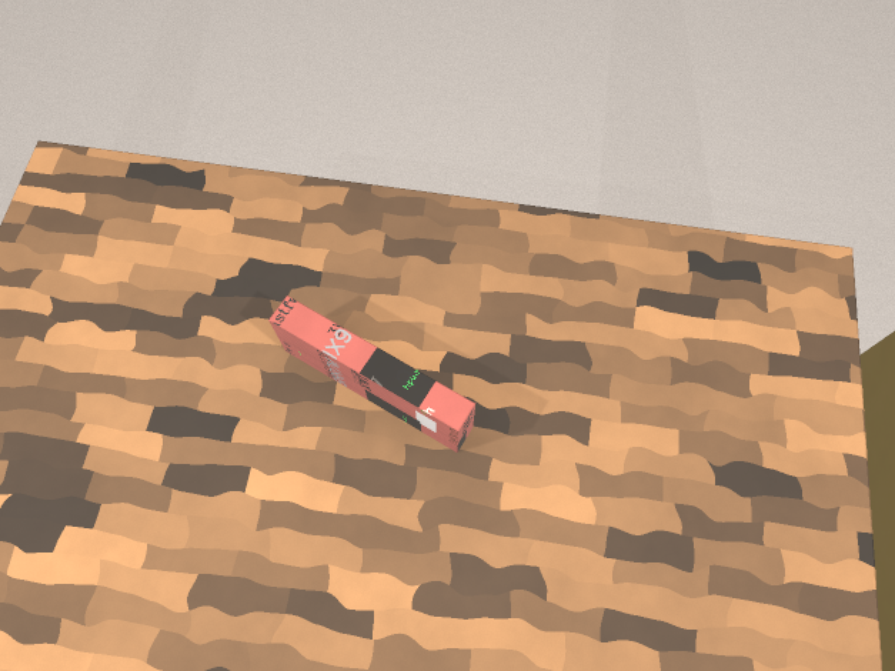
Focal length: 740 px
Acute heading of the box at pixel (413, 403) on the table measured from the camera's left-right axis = 31°
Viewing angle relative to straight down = 22°
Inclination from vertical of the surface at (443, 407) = 90°
